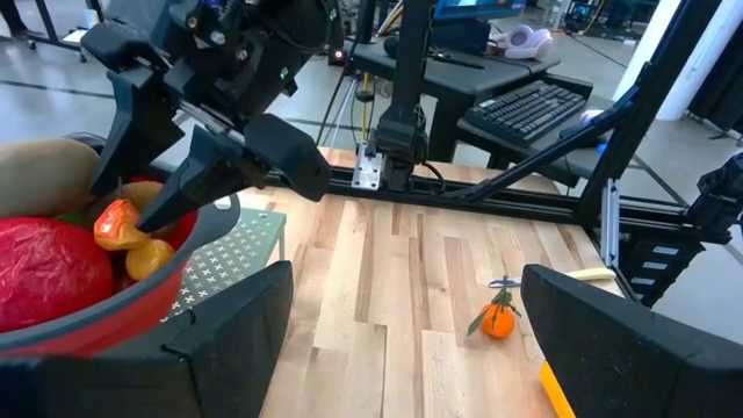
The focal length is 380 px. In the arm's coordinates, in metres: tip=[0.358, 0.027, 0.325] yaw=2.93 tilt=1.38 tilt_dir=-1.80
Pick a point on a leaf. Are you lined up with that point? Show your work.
Leaf: pixel (481, 317)
Going straight down, the gripper lands: below the picture
Gap right in the picture ≈ 0.157 m
Gap up in the picture ≈ 0.265 m
Picture right, in the arm's axes = (cos(yaw), sin(yaw)) = (cos(2.93), sin(2.93)) = (-0.978, 0.210)
Picture up, in the arm's axes = (-sin(yaw), cos(yaw)) = (-0.210, -0.978)
Move = gap right × picture right + gap up × picture up = 0.157 × (-0.978, 0.210) + 0.265 × (-0.210, -0.978) = (-0.209, -0.226) m
Target = tip + move = (0.358, 0.027) + (-0.209, -0.226) = (0.149, -0.199) m
Length of the move = √((-0.209)² + (-0.226)²) = 0.308 m
Lined up (within 0.02 m)? 0.308 ≥ 0.02, so no
